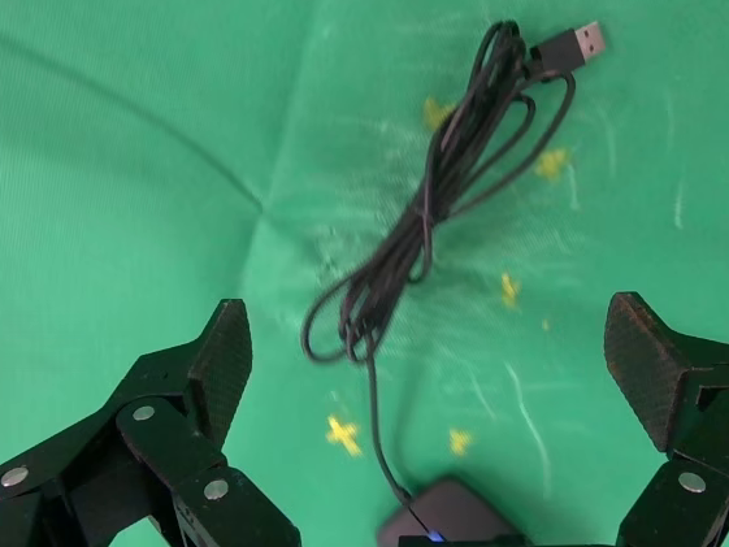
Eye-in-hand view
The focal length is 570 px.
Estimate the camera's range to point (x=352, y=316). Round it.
Maybe 10 inches.

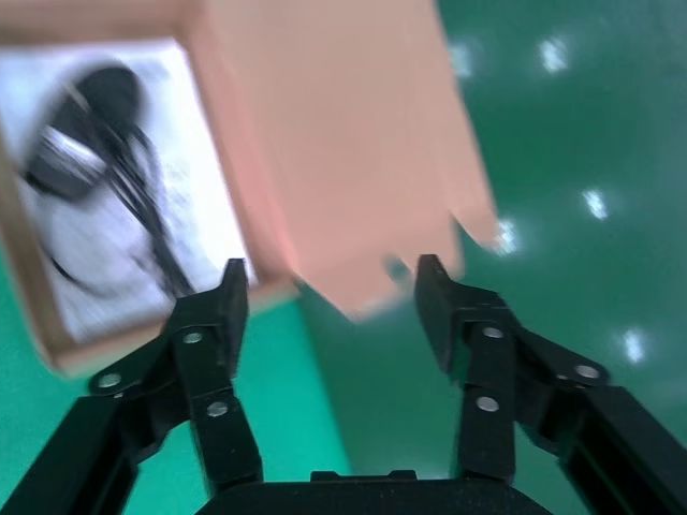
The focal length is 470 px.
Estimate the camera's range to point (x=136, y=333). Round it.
Maybe 13 inches.

